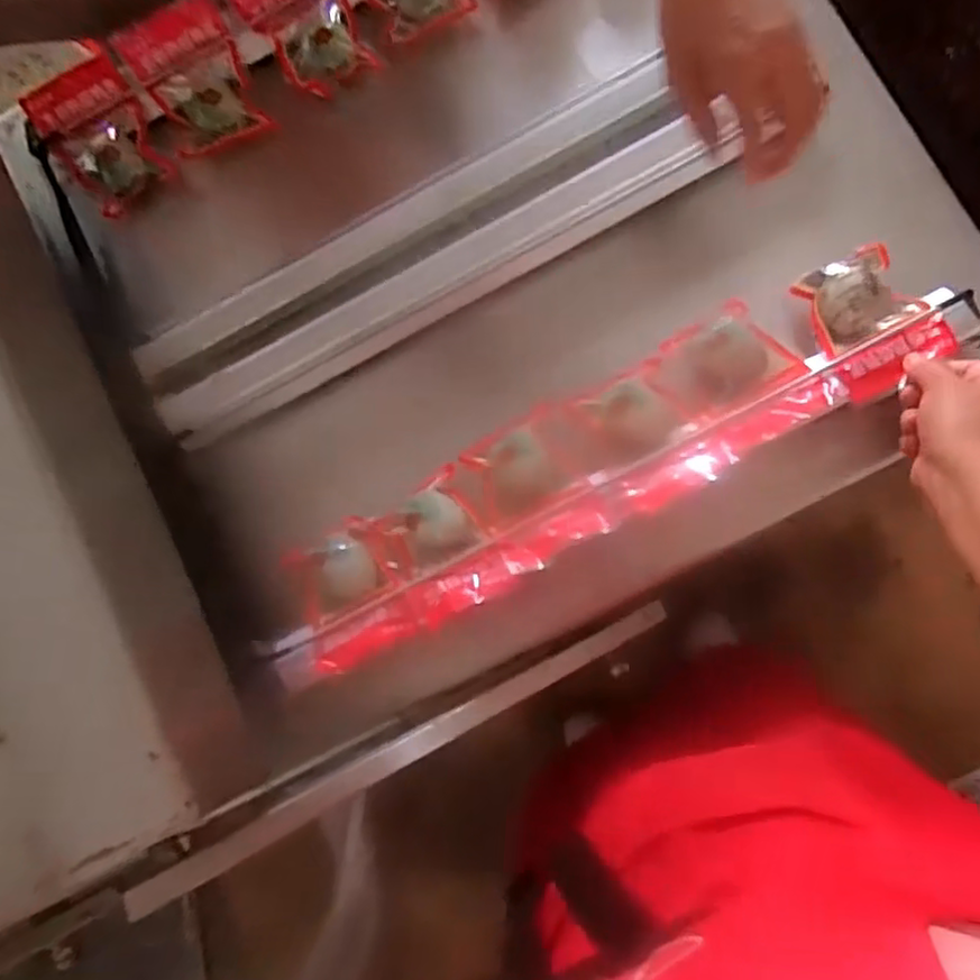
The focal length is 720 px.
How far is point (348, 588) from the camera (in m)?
0.559
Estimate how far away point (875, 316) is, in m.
0.547
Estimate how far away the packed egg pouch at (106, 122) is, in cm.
63.3
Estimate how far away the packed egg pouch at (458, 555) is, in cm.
57.6
